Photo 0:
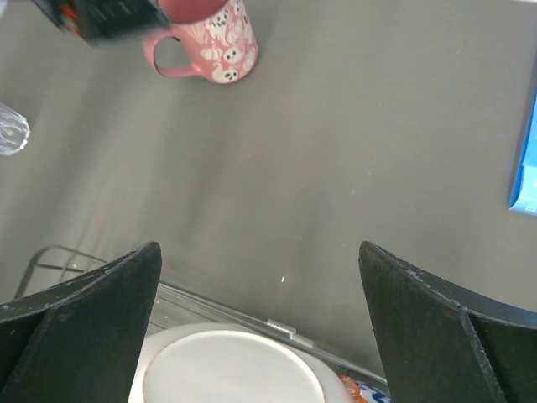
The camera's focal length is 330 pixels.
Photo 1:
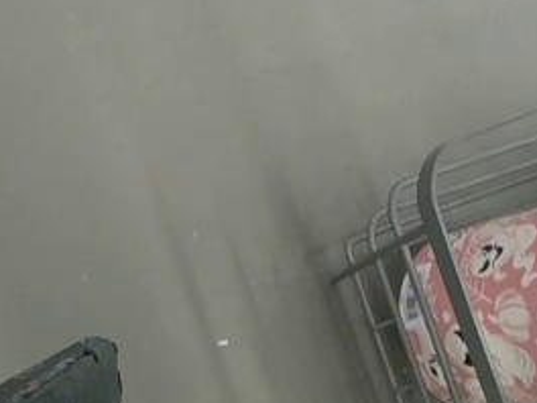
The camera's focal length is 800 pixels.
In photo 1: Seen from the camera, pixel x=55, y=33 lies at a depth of 14.1 inches.
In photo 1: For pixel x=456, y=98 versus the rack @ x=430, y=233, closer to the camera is the rack @ x=430, y=233.
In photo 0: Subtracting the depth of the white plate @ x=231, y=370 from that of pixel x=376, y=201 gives 4.5 inches.
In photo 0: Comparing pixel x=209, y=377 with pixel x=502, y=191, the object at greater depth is pixel x=502, y=191.
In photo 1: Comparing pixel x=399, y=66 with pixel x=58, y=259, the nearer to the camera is pixel x=58, y=259.
